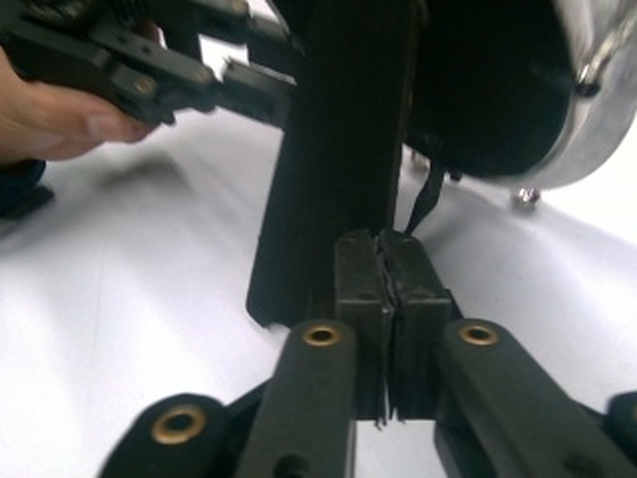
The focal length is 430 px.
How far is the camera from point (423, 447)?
0.138 metres

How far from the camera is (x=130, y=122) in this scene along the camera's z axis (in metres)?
0.204

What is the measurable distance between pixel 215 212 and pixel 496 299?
0.503 feet

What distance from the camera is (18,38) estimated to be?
0.581ft

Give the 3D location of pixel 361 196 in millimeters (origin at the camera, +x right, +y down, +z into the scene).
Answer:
(12, -12, 117)

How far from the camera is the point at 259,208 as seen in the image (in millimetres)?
237

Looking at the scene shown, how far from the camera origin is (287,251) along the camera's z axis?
143 mm

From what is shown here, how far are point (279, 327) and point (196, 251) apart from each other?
2.80 inches

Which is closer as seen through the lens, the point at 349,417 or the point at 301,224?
the point at 349,417

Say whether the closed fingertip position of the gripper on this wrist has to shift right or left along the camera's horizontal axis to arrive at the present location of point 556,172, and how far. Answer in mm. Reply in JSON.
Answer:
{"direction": "right", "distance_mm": 67}

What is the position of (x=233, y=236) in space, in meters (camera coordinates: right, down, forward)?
(-0.044, -0.002, 0.227)

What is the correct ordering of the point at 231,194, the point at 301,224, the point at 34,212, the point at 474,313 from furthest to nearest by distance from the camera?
the point at 34,212 → the point at 231,194 → the point at 474,313 → the point at 301,224

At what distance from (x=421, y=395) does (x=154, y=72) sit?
0.168 meters

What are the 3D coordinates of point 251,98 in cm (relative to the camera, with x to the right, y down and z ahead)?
(-3.0, -6.3, 19.4)

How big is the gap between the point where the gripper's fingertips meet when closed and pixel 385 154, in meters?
0.029

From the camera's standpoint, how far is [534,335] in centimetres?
15.2

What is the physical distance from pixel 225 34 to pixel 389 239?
0.540 feet

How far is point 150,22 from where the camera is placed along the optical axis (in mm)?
211

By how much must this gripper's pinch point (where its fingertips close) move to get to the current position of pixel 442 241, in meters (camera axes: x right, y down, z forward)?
(0.041, -0.005, 0.078)

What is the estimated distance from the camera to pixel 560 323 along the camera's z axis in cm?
15.2

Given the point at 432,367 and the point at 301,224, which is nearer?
the point at 432,367

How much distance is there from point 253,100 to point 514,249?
13.0cm

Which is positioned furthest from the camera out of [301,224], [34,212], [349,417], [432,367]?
[34,212]

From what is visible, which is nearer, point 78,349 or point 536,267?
point 536,267

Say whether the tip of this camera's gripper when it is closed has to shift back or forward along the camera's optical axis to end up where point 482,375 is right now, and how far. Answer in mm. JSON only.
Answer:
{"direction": "back", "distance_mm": 53}

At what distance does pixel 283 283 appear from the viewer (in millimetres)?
149

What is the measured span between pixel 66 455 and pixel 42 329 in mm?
73
